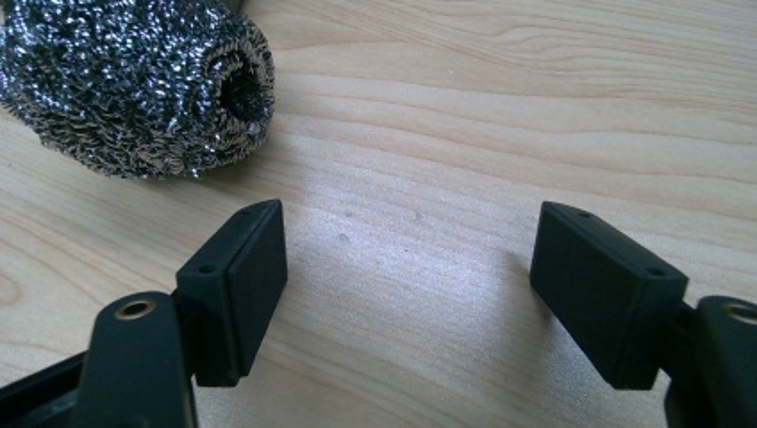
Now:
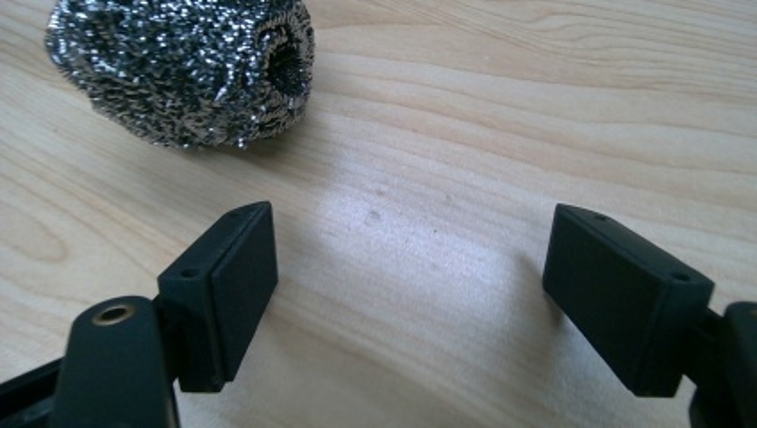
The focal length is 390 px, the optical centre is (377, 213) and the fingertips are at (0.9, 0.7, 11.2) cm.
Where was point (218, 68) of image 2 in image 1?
[167, 98]
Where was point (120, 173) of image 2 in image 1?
[79, 207]
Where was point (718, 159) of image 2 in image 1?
[682, 164]
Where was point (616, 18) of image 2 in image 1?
[577, 29]
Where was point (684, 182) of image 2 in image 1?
[651, 188]
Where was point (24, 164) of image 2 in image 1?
out of view
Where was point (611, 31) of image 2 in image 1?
[573, 41]
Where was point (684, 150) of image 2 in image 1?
[649, 156]
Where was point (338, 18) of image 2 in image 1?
[302, 39]
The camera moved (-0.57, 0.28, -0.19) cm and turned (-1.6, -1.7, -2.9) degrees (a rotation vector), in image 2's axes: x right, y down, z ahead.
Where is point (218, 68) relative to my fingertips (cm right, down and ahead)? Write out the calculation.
Match in image 1: (167, 98)
Lens distortion: small
Corrected for the turn = (167, 98) rotated by (1.6, 1.7, 2.9) degrees = (186, 78)
Shift in x = 186 - 218 = -32 px
Pixels from centre = 186 - 377 = -191 px
Depth = (focal length * move right - pixels from centre * move ahead) / shift = (390 * (-0.57) - (-191) * (-0.19)) / (-32) = (-222.3 - 36.29) / (-32) = -258.59 / (-32) = 8.1 cm
Right of the camera = (x - centre x) * depth / focal length = (218 - 377) * 8.1 / 390 = -3.3 cm
Down from the camera = (y - centre y) * depth / focal length = (68 - 213) * 8.1 / 390 = -3.0 cm
From the fingertips = (right, down, depth) - fingertips = (-3.3, -3.0, 8.1) - (0.9, 0.7, 11.2) = (-4.2, -3.7, -3.1) cm
Between the fingers? no
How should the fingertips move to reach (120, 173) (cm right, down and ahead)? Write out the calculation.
Match in image 1: (79, 207)
Lens distortion: small
Corrected for the turn = (79, 207) rotated by (1.6, 1.7, 2.9) degrees = (97, 182)
Shift in x = 97 - 120 = -23 px
Pixels from centre = 97 - 377 = -280 px
Depth = (focal length * move right - pixels from centre * move ahead) / shift = (390 * (-0.57) - (-280) * (-0.19)) / (-23) = (-222.3 - 53.2) / (-23) = -275.5 / (-23) = 12.0 cm
Right of the camera = (x - centre x) * depth / focal length = (120 - 377) * 12.0 / 390 = -7.9 cm
Down from the camera = (y - centre y) * depth / focal length = (173 - 213) * 12.0 / 390 = -1.2 cm
From the fingertips = (right, down, depth) - fingertips = (-7.9, -1.2, 12.0) - (0.9, 0.7, 11.2) = (-8.8, -1.9, 0.8) cm
Between the fingers? no
